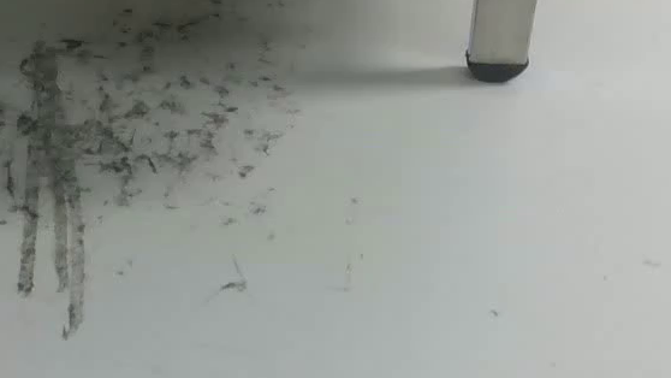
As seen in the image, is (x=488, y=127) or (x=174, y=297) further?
(x=488, y=127)

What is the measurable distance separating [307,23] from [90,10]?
0.08 meters

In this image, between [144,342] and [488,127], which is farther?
[488,127]

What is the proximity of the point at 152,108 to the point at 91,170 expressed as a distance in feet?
0.13

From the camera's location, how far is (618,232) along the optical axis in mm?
338

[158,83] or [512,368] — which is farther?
[158,83]

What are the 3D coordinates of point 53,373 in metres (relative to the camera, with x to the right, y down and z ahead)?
(-0.075, 0.049, 0.283)

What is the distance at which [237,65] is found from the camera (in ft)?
1.32

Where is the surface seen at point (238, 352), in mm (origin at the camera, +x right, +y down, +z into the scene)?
(-26, 44, 293)

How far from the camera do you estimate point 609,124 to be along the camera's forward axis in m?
0.38

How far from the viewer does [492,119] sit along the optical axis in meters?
0.38

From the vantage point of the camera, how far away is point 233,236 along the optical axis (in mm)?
329

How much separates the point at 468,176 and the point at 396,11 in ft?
0.34

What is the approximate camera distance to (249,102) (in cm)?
38.4

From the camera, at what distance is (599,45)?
1.379ft

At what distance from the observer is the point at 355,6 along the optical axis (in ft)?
1.44

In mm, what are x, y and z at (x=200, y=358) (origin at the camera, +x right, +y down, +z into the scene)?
(-37, 46, 290)

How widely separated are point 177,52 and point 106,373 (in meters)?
0.16

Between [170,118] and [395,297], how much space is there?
0.11m

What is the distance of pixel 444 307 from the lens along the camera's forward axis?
30.9 centimetres

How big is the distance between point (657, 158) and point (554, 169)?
0.116 ft
